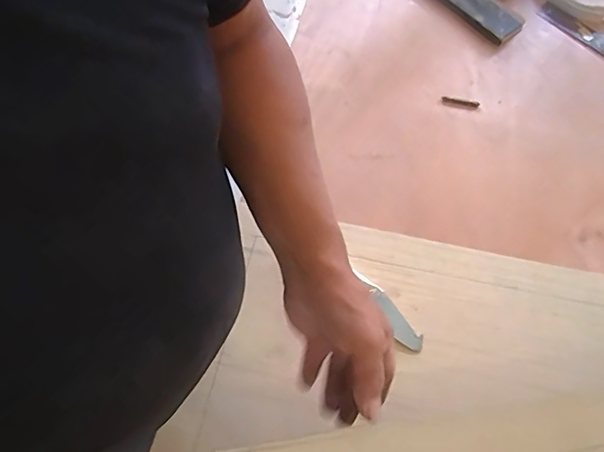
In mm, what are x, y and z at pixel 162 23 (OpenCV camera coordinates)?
(-63, -93, 212)

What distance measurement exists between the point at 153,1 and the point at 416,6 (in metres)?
0.74

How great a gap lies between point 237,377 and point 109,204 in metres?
0.36

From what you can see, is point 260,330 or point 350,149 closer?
point 260,330

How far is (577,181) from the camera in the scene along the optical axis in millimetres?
658

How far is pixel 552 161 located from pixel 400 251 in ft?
0.95

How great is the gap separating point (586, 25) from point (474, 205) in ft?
1.42

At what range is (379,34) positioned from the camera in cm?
78.1

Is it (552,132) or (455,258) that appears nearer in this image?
(455,258)

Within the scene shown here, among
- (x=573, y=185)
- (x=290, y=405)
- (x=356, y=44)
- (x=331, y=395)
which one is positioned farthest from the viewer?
(x=356, y=44)

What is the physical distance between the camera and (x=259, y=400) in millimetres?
540

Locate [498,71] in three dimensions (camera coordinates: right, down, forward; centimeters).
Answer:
(33.2, -26.1, 74.9)

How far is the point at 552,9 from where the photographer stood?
2.709 feet

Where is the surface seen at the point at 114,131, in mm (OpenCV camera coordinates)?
(-83, -43, 214)

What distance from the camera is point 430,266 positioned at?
591mm

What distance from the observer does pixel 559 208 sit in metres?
0.65

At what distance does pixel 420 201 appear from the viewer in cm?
67.4

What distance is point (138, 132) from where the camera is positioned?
0.731ft

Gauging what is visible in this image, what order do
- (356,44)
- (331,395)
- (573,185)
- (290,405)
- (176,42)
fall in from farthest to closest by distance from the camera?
(356,44) → (573,185) → (290,405) → (331,395) → (176,42)

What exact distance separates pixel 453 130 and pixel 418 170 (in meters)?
0.09

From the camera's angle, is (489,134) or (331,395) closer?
(331,395)

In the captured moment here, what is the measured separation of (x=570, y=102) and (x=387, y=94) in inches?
11.76

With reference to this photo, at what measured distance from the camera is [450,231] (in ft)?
2.15
